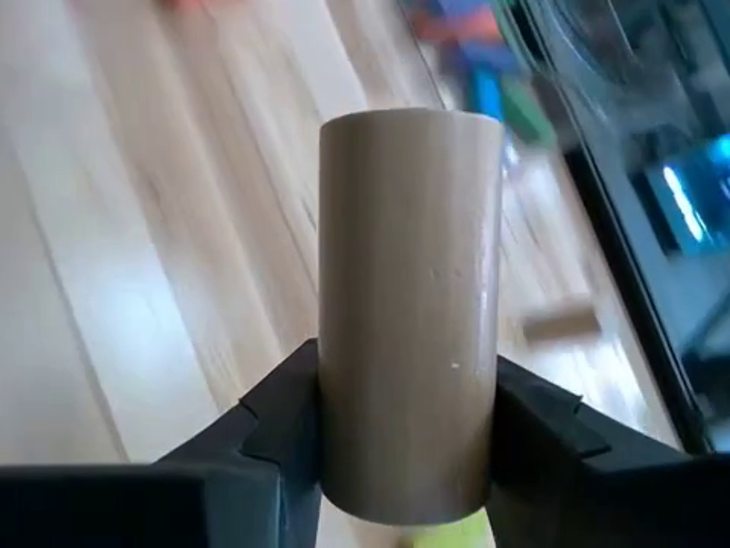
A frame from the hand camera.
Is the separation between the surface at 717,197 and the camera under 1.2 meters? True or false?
false
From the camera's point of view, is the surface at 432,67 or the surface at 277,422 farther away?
the surface at 432,67
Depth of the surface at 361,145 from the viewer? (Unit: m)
0.076 meters
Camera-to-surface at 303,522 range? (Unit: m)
0.077 meters
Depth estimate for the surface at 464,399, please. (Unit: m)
0.077 meters
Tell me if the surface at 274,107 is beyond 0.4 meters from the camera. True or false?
false
